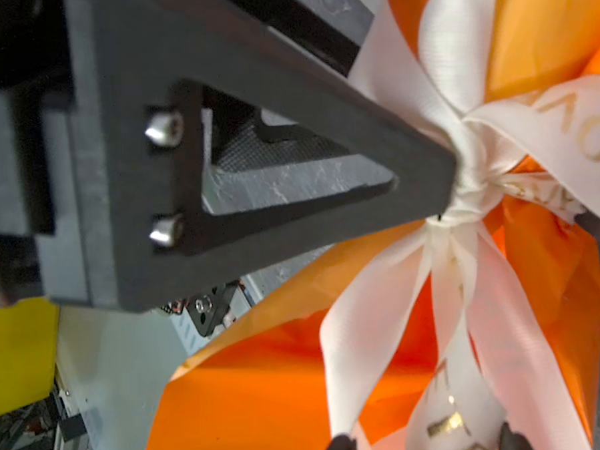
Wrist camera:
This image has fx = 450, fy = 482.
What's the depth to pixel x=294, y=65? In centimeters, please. 9.2cm.
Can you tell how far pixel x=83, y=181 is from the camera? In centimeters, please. 9.9cm.
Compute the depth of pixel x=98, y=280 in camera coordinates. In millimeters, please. 109mm.
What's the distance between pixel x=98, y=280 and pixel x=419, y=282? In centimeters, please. 6.9cm.
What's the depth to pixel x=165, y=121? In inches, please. 3.8in.
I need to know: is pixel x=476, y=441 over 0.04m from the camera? Yes.
